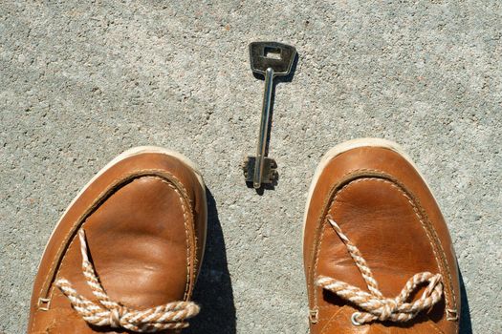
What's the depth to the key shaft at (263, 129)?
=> 44.6 centimetres
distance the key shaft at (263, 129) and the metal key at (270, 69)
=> 3.8 centimetres
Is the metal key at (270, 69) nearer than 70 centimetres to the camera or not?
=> yes
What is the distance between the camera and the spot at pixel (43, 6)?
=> 45.4 centimetres
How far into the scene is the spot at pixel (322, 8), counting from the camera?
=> 45.0 centimetres
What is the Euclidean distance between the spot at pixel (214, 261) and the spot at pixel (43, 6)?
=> 20.0 centimetres
